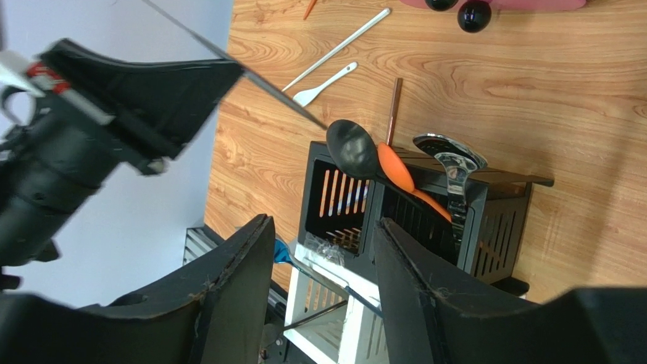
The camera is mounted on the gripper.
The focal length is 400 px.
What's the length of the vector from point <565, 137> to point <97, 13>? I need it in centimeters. Approx. 75.2 cm.
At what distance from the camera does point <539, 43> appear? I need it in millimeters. Approx. 362 mm.
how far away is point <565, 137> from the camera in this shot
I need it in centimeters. Approx. 34.9 cm.
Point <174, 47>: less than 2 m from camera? Yes.
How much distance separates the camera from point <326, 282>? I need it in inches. Approx. 15.5 in.
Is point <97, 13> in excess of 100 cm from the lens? No.
